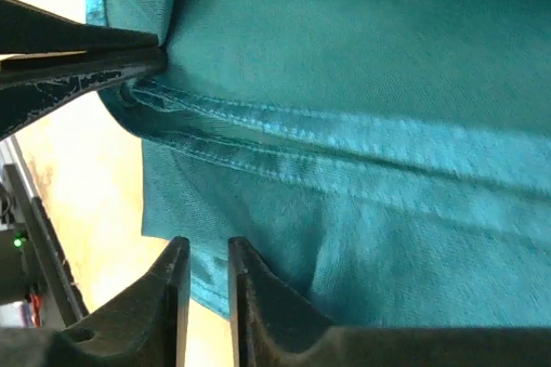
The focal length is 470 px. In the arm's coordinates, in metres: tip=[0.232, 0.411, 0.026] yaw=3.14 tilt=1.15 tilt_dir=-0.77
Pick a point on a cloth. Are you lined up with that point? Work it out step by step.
Cloth: pixel (397, 119)
Where the gripper would land if lowered straight down: (220, 242)
Offset right in the picture ≈ 0.058 m
Offset up in the picture ≈ 0.041 m
Picture right, in the arm's axes = (cos(yaw), sin(yaw)) = (cos(3.14), sin(3.14)) = (-1.000, 0.002)
Picture up, in the arm's axes = (-sin(yaw), cos(yaw)) = (-0.002, -1.000)
Move = offset right * picture right + offset up * picture up = 0.058 * (-1.000, 0.002) + 0.041 * (-0.002, -1.000) = (-0.058, -0.041) m
New position = tip + move = (0.232, 0.411) + (-0.058, -0.041) = (0.174, 0.370) m
Length of the move = sqrt((-0.058)^2 + (-0.041)^2) = 0.071 m
Lined up (within 0.02 m)? 0.071 >= 0.02, so no
